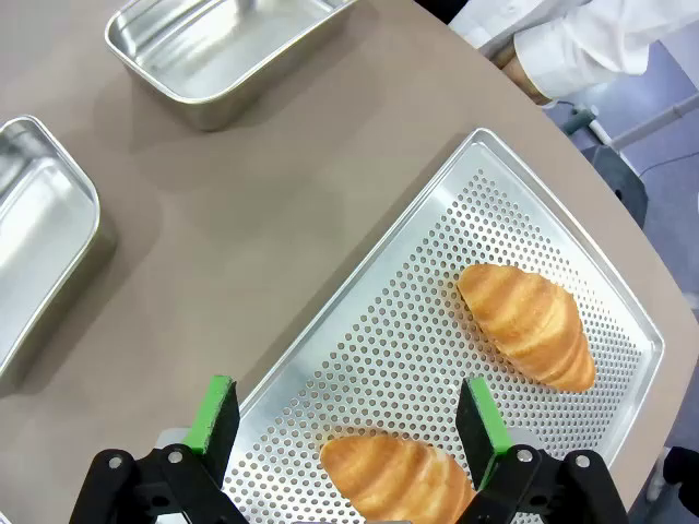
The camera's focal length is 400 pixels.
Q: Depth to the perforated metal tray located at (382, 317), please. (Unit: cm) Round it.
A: 27 cm.
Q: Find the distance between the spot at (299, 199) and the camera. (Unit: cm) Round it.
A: 27 cm.
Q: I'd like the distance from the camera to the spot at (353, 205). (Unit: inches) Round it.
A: 11 in.
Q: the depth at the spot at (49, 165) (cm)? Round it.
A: 23 cm.
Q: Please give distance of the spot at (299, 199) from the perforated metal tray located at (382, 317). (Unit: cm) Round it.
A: 10 cm.
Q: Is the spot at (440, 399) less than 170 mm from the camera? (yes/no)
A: No.
